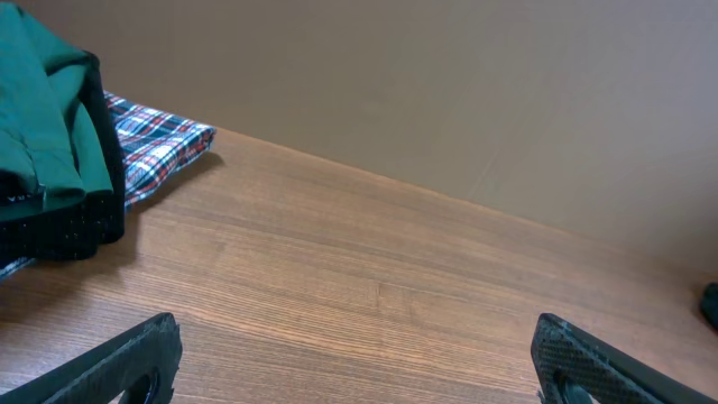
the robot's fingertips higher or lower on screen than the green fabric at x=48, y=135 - Lower
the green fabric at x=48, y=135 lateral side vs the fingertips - Left
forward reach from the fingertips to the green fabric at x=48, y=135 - 18.8 cm
